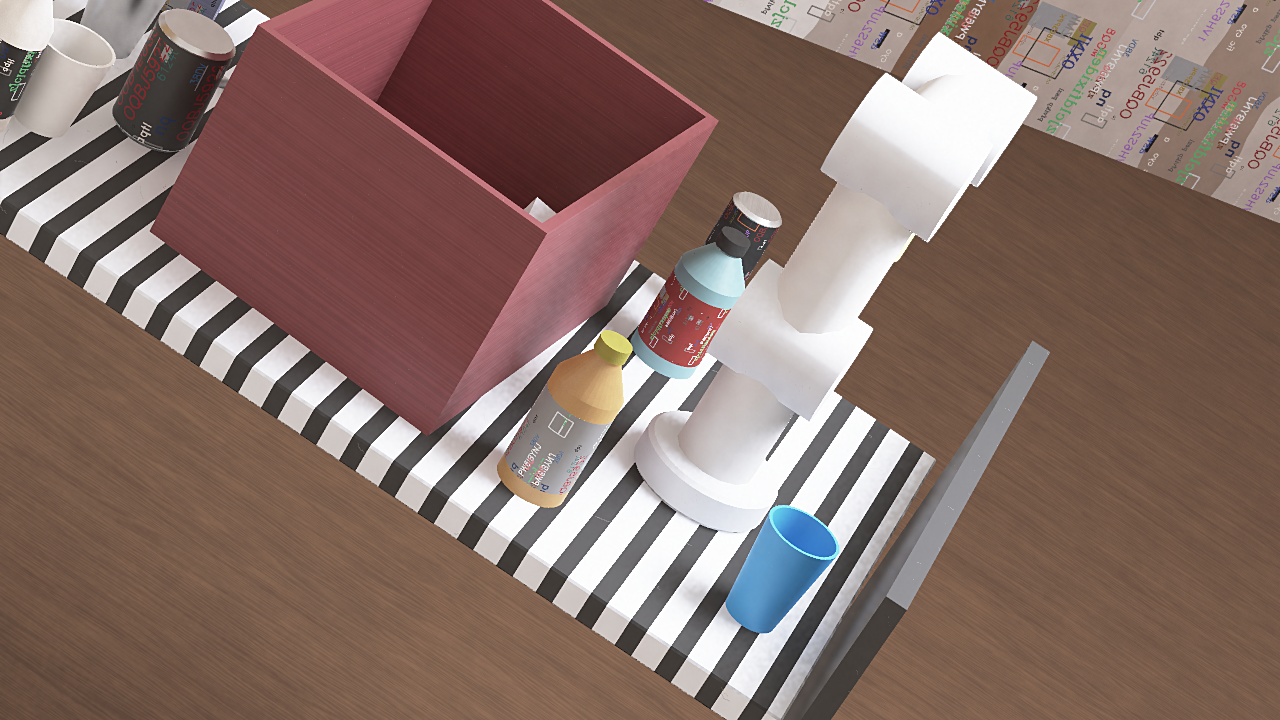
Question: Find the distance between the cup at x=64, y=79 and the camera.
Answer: 297 cm

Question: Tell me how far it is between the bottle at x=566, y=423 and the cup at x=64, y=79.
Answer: 53 cm

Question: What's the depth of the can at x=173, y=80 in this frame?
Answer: 304 cm

